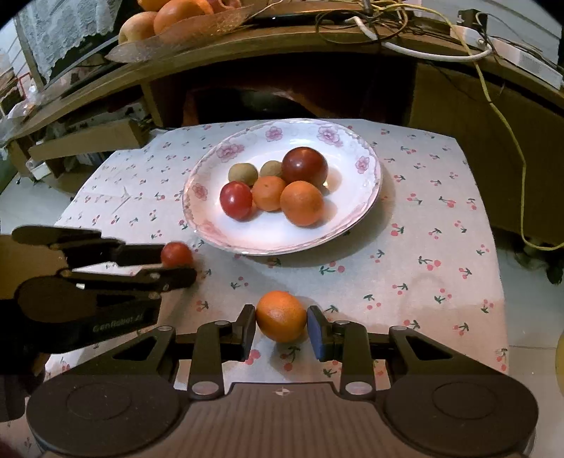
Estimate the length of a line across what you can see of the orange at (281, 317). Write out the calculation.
Physical span: about 2.8 cm
Endpoints: (281, 291), (281, 343)
Span in pixels = 343 - 291 = 52 px
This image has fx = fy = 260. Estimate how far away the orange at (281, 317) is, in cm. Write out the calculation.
Depth = focal length * physical span / span in pixels = 260 * 2.8 / 52 = 14.0 cm
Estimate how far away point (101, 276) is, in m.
0.127
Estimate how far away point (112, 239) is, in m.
0.175
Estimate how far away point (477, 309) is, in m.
0.153
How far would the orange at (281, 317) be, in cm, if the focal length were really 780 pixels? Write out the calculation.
Depth = focal length * physical span / span in pixels = 780 * 2.8 / 52 = 42.0 cm
